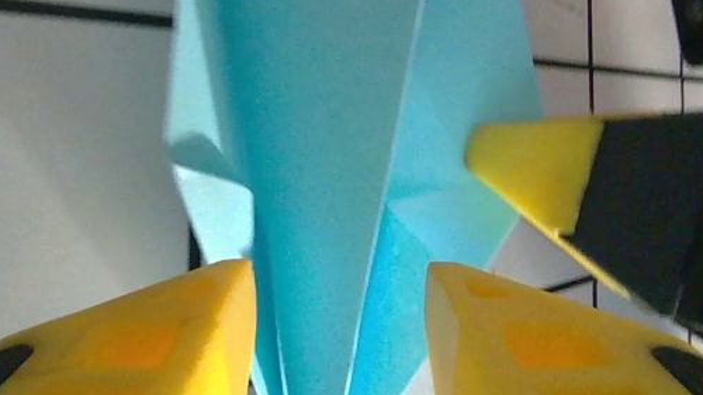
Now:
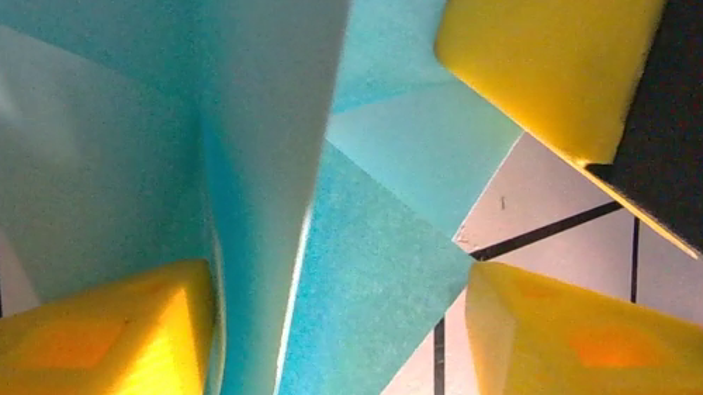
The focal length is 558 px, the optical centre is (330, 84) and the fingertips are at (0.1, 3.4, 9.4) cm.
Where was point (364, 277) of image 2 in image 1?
[410, 302]
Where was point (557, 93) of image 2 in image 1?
[538, 190]
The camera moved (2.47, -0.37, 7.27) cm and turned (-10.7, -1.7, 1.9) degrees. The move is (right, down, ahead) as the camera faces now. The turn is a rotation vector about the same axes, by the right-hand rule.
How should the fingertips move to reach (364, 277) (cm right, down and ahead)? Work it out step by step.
In image 1: (410, 302)
Lens distortion: small
Corrected for the turn = (410, 302) rotated by (10.7, 1.7, -1.9) degrees = (428, 187)
Parallax in y = 187 - 277 = -90 px
Pixels from centre = 187 - 84 = 103 px
Depth = (focal length · move down - pixels from centre · move ahead) / parallax = (558 · (-0.37) - 103 · 7.27) / (-90) = (-206.46 - 748.81) / (-90) = -955.27 / (-90) = 10.6 cm
Right of the camera = (x - centre x) · depth / focal length = (364 - 330) · 10.6 / 558 = 0.6 cm
Down from the camera = (y - centre y) · depth / focal length = (277 - 84) · 10.6 / 558 = 3.7 cm
Offset = (right, down, depth) - fingertips = (0.6, 3.7, 10.6) - (0.1, 3.4, 9.4) = (0.5, 0.3, 1.2) cm
Between the fingers? maybe
